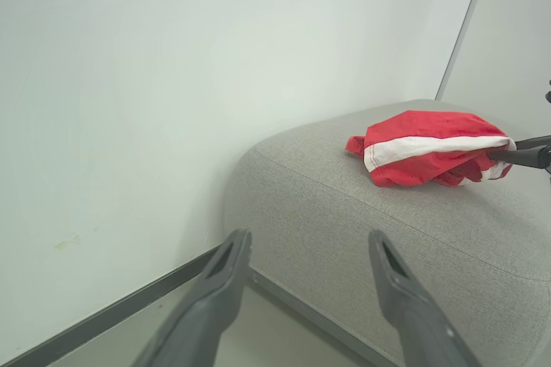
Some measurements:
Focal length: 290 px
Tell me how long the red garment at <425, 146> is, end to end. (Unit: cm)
23.4 centimetres
